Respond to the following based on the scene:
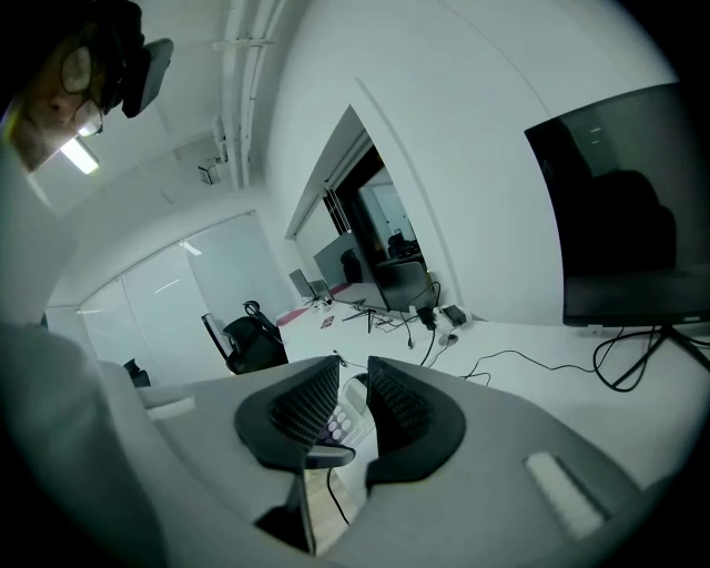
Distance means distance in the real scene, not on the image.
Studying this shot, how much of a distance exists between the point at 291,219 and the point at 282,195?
0.325 m

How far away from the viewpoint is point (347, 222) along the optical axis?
1.370m

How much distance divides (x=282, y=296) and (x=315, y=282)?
95.6 cm

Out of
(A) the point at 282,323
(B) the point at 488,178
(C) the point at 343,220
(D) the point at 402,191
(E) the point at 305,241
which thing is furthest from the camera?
(E) the point at 305,241

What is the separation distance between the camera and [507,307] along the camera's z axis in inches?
18.24

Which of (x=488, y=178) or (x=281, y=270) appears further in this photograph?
(x=281, y=270)

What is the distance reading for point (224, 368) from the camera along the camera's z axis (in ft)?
6.370

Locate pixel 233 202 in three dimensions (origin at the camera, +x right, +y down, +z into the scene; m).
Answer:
(-1.874, -1.206, 2.154)

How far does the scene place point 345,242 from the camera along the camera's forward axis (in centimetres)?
69.8

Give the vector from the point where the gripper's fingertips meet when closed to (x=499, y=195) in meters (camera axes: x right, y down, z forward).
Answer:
(0.436, -0.299, 0.260)

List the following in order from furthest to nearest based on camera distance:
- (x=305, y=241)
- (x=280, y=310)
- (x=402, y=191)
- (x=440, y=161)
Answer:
1. (x=280, y=310)
2. (x=305, y=241)
3. (x=402, y=191)
4. (x=440, y=161)

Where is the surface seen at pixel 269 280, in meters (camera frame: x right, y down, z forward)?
(-1.291, 0.010, 2.402)

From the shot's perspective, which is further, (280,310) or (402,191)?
(280,310)

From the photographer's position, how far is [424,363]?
464mm

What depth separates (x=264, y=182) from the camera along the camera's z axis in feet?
7.719

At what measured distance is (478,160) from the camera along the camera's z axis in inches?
14.38

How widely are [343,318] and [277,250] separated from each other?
189.3cm

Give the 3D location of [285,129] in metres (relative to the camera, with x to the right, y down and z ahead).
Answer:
(-0.597, -1.326, 1.119)

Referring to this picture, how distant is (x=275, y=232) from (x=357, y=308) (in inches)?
79.99

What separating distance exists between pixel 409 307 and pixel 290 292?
2.198 m

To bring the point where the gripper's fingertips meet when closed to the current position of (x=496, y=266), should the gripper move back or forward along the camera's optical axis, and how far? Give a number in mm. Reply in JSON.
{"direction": "forward", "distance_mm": 353}

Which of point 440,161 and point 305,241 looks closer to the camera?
point 440,161

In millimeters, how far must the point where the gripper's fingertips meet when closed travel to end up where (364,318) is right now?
903

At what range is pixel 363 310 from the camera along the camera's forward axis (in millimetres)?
1122

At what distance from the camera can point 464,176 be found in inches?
16.74

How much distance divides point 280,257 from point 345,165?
186.3 cm

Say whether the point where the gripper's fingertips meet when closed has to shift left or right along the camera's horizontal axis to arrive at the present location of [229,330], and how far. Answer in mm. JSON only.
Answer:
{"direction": "left", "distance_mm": 671}
